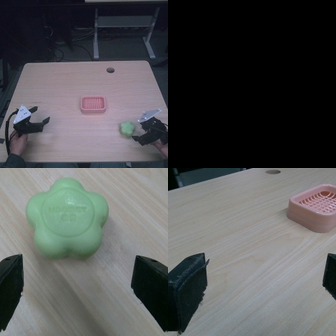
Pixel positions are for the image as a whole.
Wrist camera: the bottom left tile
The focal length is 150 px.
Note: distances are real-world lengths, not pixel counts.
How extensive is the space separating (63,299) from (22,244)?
0.204ft

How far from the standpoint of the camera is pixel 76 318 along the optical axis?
130 millimetres

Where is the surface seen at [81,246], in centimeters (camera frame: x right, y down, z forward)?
(-0.2, -0.4, 10.8)

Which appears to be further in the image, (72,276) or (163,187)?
(163,187)

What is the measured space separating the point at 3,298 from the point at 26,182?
4.92 inches

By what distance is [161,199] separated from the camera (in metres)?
0.165

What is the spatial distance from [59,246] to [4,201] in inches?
3.30

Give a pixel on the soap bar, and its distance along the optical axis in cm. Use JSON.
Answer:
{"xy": [67, 217], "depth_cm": 10.8}

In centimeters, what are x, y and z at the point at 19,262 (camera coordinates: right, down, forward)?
(-3.7, 0.6, 8.4)

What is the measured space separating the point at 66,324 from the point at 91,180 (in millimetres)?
140

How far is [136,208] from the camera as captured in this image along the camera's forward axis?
159mm

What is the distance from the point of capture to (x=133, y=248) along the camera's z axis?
0.152 meters

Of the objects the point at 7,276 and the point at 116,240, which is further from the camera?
the point at 116,240

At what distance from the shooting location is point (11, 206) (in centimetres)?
14.0

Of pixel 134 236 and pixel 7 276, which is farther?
pixel 134 236

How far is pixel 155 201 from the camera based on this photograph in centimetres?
16.4

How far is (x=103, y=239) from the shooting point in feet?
0.488

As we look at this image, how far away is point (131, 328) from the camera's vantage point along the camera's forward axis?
0.449 feet
